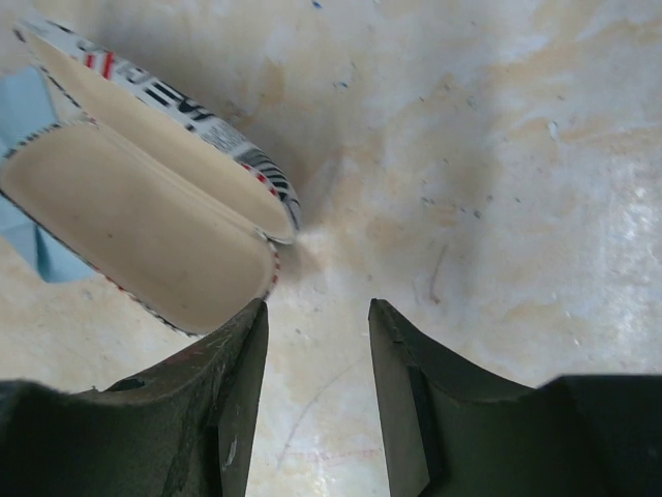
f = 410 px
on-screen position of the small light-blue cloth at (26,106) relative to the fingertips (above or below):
above
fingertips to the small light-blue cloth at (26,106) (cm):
24.5
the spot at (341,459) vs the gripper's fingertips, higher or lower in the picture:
lower
